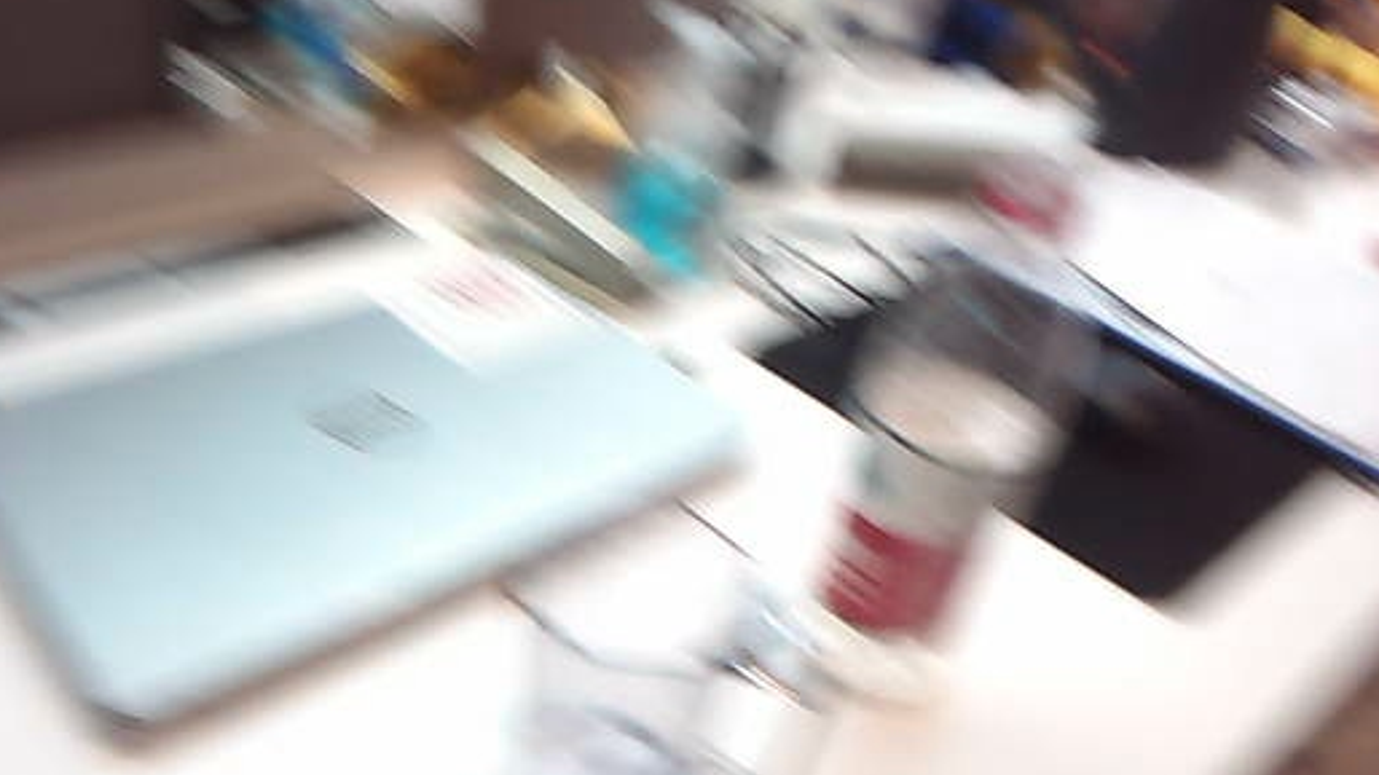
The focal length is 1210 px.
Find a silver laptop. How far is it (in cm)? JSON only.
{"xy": [205, 518], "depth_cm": 51.7}
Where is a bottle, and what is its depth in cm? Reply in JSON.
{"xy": [964, 392], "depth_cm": 41.6}
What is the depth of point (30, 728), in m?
0.444
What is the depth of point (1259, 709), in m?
0.514
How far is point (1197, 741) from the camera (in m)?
0.497
